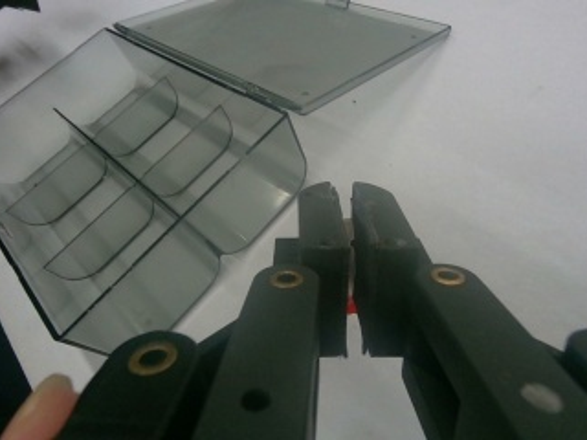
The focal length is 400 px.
For this image, is the spot at 461,296 less than 4 inches away from the camera?
a. Yes
b. No
a
Can you tell how far the spot at 582,253 is from the camera?
a. 5.7 inches
b. 3.3 inches
a
Can you tell how far the spot at 448,33 is from the camera?
a. 15.8 inches
b. 27.2 inches
c. 9.1 inches
d. 47.0 inches
c
What's the camera's distance to the spot at 543,143?
a. 11.2 inches
b. 6.8 inches
b
nearer the camera? the spot at 237,283 or the spot at 230,143
a. the spot at 237,283
b. the spot at 230,143
a
From the camera, how far is the spot at 523,292?
a. 10.7 inches
b. 5.6 inches
b
how far is the spot at 582,253 from the spot at 230,143 in real life
a. 14.4 inches
b. 3.4 inches
c. 7.0 inches
c
In three-dimensional space, how far apart are the spot at 448,33 and the spot at 461,296?
a. 13.0 inches
b. 8.5 inches
c. 19.7 inches
b
